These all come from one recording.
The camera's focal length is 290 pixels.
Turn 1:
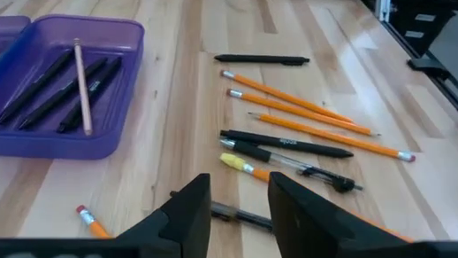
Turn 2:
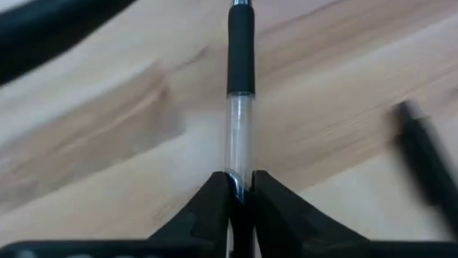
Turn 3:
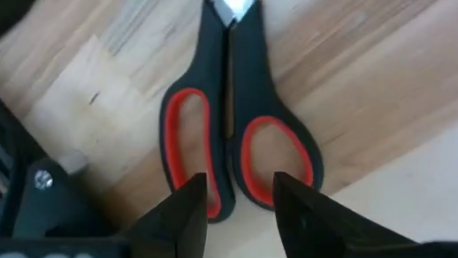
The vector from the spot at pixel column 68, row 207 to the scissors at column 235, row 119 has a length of 10 centimeters.
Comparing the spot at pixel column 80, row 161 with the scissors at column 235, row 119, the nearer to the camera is the scissors at column 235, row 119.
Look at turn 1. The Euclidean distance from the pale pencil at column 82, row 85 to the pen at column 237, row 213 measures 22 centimeters.
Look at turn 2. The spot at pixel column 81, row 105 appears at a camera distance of 13 centimeters.
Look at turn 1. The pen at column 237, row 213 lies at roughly 24 centimeters from the camera.
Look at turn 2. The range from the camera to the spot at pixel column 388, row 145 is 13 centimeters.
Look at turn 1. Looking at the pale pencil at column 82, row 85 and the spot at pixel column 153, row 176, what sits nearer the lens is the spot at pixel column 153, row 176.
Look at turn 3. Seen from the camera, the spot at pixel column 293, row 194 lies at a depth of 9 centimeters.
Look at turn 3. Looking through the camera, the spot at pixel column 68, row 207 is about 14 centimeters away.
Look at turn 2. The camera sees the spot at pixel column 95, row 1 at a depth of 15 centimeters.
